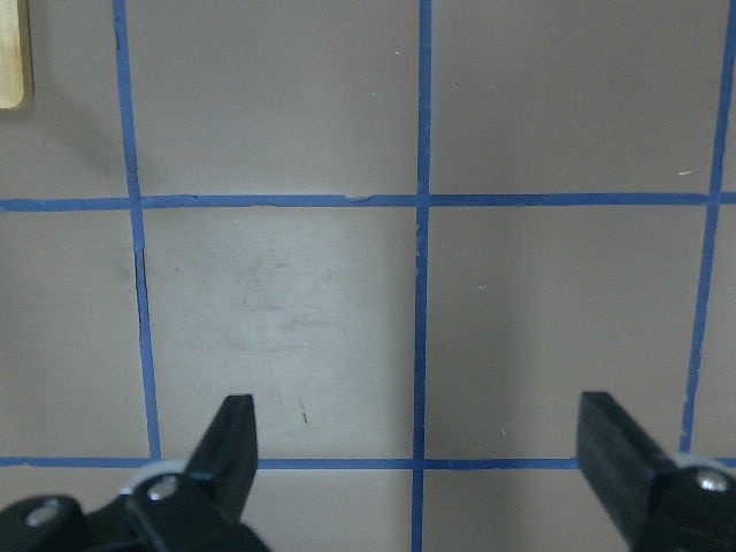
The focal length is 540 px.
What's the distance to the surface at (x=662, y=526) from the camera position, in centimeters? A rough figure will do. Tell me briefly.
The surface at (x=662, y=526) appears at a camera distance of 8 cm.
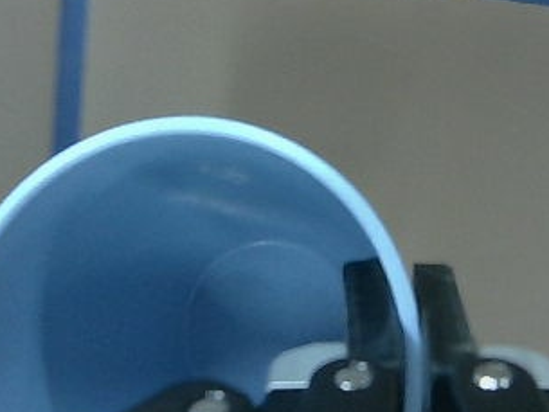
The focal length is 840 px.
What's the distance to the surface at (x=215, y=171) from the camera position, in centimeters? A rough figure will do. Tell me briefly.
The surface at (x=215, y=171) appears at a camera distance of 19 cm.
